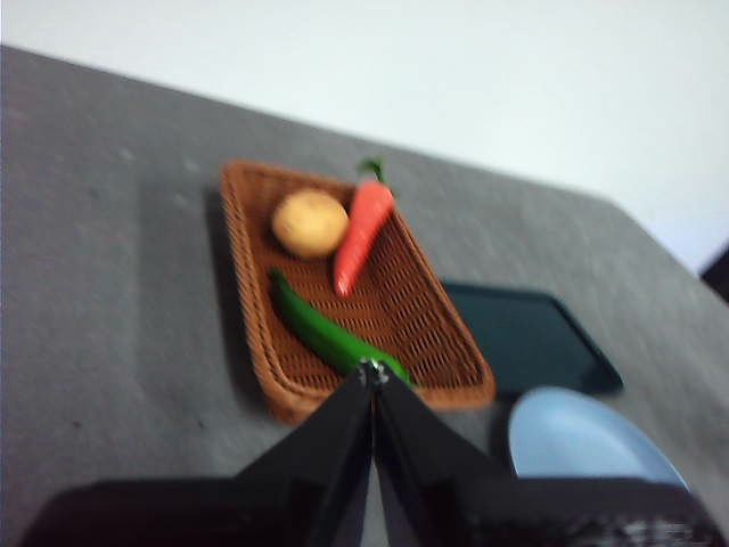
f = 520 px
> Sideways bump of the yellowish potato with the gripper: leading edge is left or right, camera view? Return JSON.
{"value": "left"}
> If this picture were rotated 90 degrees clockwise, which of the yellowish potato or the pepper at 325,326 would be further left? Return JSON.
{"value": "the pepper"}
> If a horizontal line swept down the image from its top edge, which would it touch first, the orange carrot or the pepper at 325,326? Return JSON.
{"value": "the orange carrot"}
